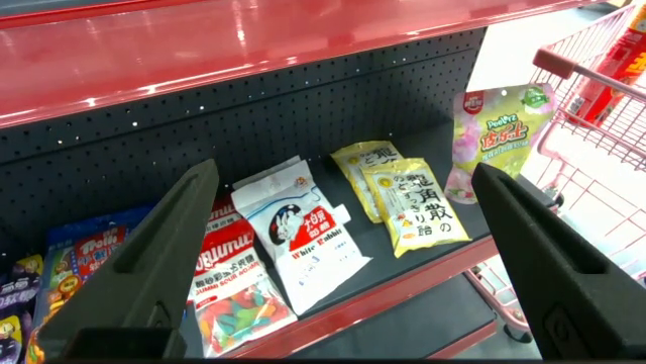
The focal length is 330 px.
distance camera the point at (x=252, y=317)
0.451 meters.

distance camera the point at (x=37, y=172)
0.469 meters.

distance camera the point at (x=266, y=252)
0.518 meters.

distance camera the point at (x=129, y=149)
0.506 meters.

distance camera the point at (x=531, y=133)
0.539 meters.

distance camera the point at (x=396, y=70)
0.622 meters.

